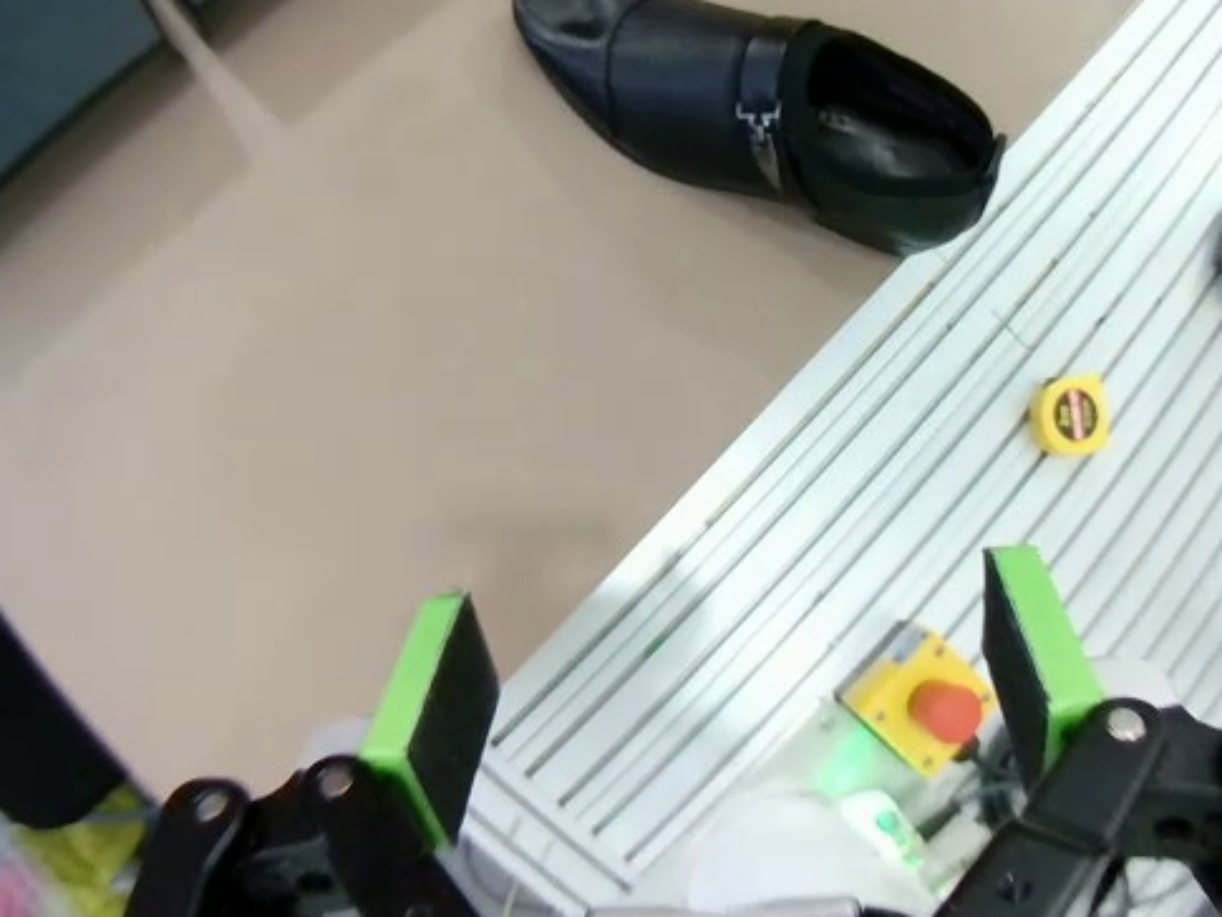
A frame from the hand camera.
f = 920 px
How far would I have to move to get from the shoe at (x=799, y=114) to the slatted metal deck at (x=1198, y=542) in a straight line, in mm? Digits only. 517
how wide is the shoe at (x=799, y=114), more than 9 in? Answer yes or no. No
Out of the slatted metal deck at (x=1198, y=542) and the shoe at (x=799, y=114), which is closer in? shoe
